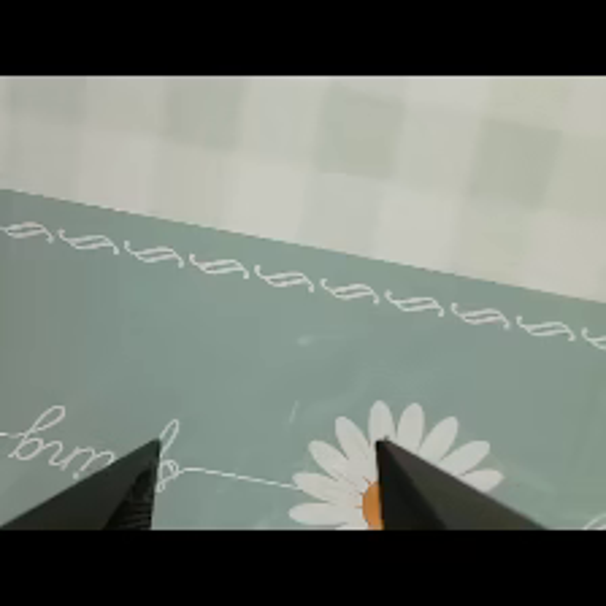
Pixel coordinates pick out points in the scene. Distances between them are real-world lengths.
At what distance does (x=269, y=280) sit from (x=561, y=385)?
17.2 centimetres

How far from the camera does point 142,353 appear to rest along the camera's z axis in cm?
34.8

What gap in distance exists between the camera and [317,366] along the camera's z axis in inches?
13.63

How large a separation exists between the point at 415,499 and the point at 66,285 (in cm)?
24.5

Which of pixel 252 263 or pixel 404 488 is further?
pixel 252 263

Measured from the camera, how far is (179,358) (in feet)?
1.14

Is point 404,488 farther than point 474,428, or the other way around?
point 474,428

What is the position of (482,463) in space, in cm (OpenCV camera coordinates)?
(12.5, 7.2, 35.3)

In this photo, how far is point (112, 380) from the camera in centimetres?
35.2

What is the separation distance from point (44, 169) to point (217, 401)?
156mm

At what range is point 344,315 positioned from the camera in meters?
0.34

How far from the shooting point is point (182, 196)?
0.33 m

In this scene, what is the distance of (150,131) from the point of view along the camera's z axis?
1.062ft

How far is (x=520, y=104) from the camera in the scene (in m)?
0.32

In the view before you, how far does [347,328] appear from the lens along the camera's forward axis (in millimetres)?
342

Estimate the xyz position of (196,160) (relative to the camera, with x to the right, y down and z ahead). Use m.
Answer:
(-0.035, -0.093, 0.326)

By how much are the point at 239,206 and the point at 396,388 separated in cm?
13.2

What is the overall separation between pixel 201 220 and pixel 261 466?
143mm

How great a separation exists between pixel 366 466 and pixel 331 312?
9.2 cm

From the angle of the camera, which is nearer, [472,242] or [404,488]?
[404,488]

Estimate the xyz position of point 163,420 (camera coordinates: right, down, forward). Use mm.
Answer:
(-57, 48, 355)
